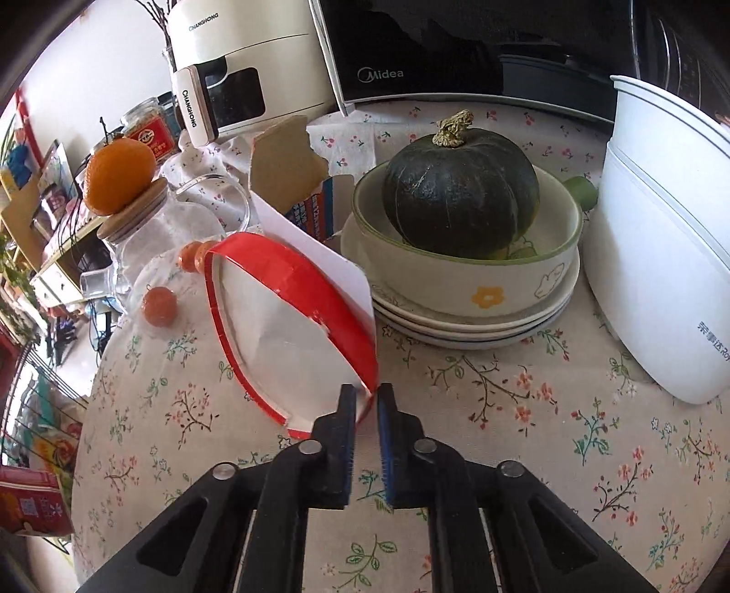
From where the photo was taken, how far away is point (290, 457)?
70 millimetres

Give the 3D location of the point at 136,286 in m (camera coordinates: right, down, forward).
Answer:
(-0.320, -0.048, 0.291)

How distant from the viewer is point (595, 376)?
0.140m

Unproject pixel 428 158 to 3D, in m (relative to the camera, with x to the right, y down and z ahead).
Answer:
(0.033, -0.087, 0.130)

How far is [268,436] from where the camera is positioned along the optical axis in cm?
15.9

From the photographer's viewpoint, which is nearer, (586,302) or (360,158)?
(586,302)

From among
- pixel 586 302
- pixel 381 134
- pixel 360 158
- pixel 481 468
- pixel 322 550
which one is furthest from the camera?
pixel 360 158

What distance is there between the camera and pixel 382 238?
139 millimetres

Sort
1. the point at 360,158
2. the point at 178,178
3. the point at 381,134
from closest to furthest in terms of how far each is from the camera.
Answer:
the point at 381,134 → the point at 360,158 → the point at 178,178

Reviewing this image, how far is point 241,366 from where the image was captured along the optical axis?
0.153 m

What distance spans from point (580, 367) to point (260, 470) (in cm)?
19.0

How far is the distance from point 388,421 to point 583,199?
215 mm

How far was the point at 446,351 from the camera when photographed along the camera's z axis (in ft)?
0.557

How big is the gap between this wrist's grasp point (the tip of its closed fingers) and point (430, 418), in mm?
46

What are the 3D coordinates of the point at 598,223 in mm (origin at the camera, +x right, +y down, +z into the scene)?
(173, -73, 147)

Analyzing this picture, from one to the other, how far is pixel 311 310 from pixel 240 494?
0.059 metres

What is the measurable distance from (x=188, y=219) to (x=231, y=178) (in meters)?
0.127

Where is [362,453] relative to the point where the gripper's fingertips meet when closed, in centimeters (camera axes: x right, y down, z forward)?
(-0.4, 3.8, 1.7)

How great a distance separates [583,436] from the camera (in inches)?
4.77

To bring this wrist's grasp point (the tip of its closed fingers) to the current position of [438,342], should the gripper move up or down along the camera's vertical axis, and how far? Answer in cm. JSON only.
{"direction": "up", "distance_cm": 2.4}

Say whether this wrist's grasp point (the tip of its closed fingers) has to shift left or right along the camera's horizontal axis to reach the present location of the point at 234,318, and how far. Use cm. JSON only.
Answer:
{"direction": "left", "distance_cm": 7.1}

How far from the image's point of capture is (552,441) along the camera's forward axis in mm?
125

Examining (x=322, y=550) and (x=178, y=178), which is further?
(x=178, y=178)

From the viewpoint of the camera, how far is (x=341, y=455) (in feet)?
0.244

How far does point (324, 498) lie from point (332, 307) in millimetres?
58

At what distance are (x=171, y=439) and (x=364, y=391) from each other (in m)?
0.169

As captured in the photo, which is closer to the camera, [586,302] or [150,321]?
[586,302]
